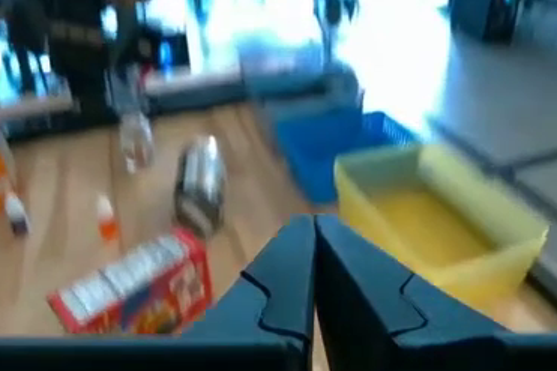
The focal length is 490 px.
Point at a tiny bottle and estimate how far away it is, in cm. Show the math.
Location: (15, 212)
Edges: (8, 194), (24, 235)
Size in the image = √((24 − 8)² + (235 − 194)²) = 44 px
True size ≈ 4.9 cm
Depth = focal length × true size ÷ size in the image = 490 × 4.9 ÷ 44 = 54.6 cm
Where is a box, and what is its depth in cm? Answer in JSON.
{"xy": [146, 295], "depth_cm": 37.6}
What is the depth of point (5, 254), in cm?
51.4
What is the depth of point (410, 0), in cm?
425.6
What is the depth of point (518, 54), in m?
3.217
